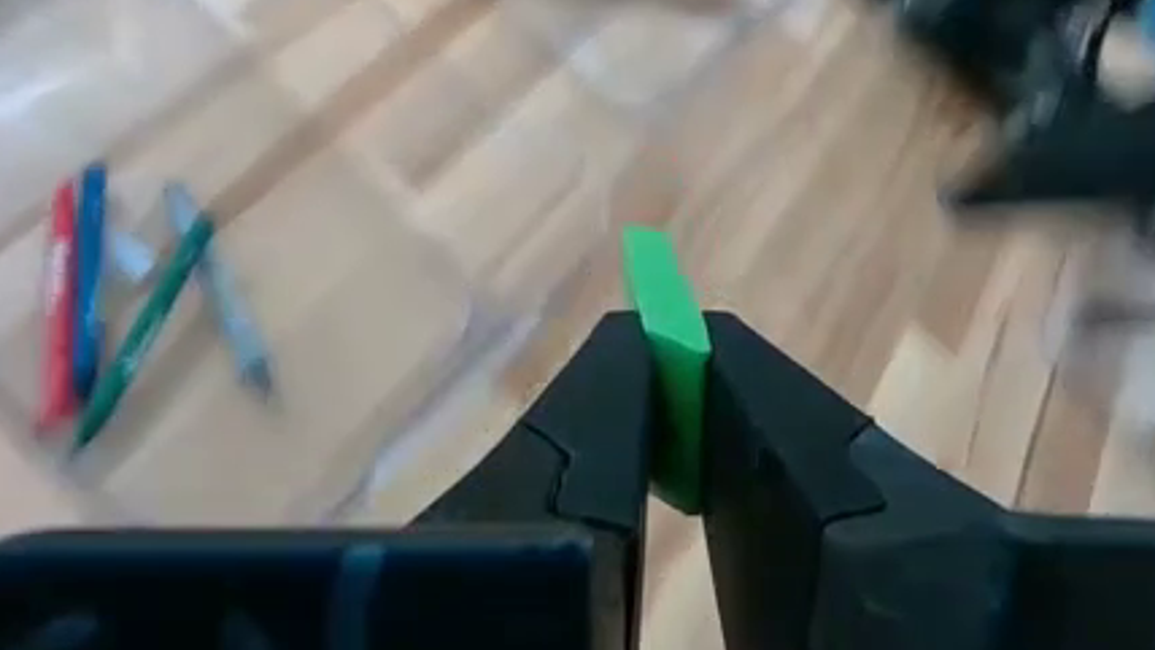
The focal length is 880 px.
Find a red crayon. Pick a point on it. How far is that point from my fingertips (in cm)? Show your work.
Where the fingertips would meet: at (678, 360), depth ≈ 11.0 cm
Red crayon: at (60, 241), depth ≈ 30.9 cm
Ahead = object depth - fingertip depth = 30.9 - 11.0 = 19.9 cm
Right of the fingertips ≈ -20.1 cm
Down from the fingertips ≈ -0.7 cm
Total distance = √(ahead² + right² + down²) = √(19.9² + (-20.1)² + (-0.7)²) = 28.3 cm
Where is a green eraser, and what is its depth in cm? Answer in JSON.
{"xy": [659, 292], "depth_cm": 10.8}
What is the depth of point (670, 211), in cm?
42.5
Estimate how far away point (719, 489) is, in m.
0.085
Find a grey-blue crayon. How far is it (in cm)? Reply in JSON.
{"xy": [241, 333], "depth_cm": 32.1}
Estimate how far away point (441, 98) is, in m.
0.401
